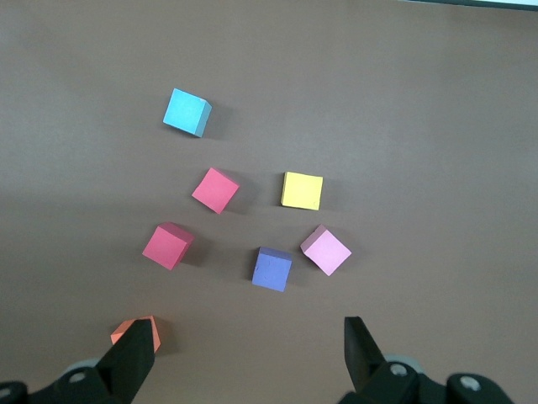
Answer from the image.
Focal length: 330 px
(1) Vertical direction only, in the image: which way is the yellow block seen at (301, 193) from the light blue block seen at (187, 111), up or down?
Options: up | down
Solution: down
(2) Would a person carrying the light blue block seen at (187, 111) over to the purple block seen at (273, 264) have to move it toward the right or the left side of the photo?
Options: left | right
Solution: right
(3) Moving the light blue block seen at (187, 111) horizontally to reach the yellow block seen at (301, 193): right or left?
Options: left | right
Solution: right
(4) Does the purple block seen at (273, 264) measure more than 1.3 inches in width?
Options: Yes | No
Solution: Yes
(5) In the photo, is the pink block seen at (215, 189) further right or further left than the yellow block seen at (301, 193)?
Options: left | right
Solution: left
